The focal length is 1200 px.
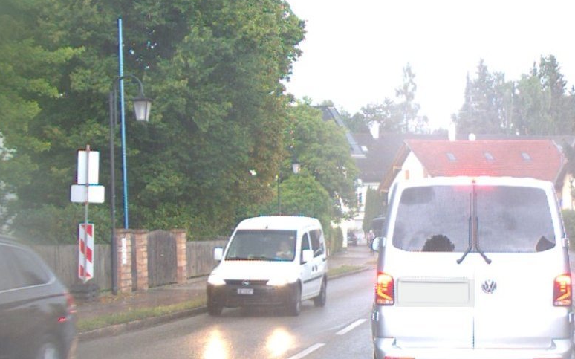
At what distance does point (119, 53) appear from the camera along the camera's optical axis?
35363 mm

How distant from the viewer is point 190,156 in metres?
34.0

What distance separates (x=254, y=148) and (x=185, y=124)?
21.3 ft

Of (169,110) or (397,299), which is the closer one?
(397,299)

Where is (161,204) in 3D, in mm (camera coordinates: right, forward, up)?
(-3417, 33418, -665)

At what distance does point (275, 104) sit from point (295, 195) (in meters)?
26.4

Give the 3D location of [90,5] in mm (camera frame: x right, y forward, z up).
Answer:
(-4974, 31416, 4205)

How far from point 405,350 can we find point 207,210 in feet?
93.2

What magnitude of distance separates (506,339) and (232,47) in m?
23.7

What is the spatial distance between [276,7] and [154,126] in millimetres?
10108

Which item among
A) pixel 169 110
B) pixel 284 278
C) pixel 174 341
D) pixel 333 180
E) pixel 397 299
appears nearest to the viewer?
pixel 397 299

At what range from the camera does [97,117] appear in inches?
1300

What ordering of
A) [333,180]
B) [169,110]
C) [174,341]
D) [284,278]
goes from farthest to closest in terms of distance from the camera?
[333,180]
[169,110]
[284,278]
[174,341]

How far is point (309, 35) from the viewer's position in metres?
44.4

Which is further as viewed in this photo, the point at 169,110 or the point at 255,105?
the point at 255,105

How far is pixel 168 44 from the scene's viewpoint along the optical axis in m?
35.3

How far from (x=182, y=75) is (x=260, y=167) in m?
7.75

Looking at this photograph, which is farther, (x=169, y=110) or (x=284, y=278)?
(x=169, y=110)

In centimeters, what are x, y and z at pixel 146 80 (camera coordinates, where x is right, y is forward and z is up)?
(-359, 3152, 240)

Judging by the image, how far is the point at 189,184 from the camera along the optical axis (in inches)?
1325

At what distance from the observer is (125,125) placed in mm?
30128

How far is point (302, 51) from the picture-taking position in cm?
4713

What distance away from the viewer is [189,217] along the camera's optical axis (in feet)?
114
